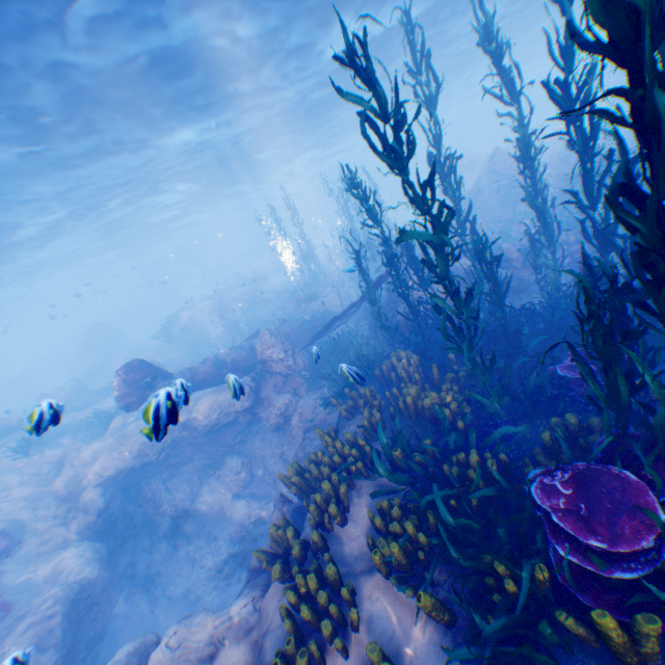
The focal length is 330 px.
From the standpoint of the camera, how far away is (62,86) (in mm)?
11422

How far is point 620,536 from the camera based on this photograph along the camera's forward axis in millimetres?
2988

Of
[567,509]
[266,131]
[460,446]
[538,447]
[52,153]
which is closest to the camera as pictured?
[567,509]

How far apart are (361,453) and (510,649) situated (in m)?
3.46

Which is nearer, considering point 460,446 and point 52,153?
point 460,446

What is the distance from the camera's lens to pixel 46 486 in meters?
13.6

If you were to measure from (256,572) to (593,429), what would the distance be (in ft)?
21.3

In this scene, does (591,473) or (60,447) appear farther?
(60,447)

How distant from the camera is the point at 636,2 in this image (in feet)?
7.00

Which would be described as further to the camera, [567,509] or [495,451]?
[495,451]

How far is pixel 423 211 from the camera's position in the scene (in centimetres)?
491

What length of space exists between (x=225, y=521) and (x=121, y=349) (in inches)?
1105

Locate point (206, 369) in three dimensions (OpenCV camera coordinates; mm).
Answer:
(-5147, 1504, 13555)

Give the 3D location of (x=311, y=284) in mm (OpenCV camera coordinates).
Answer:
(-1581, -3585, 24672)

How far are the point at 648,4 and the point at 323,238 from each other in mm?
47247

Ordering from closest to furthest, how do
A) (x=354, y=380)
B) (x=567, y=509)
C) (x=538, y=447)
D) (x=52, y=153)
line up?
(x=567, y=509), (x=538, y=447), (x=354, y=380), (x=52, y=153)

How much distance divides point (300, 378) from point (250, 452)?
3744mm

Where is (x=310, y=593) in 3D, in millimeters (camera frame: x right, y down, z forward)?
(-298, 3481, 4430)

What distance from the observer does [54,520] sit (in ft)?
40.0

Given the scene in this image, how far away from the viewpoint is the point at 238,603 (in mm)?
5121

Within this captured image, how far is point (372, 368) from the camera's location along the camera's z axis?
31.4 ft

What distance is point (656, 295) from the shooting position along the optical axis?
9.27 ft

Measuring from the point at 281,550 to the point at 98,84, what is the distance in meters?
16.2
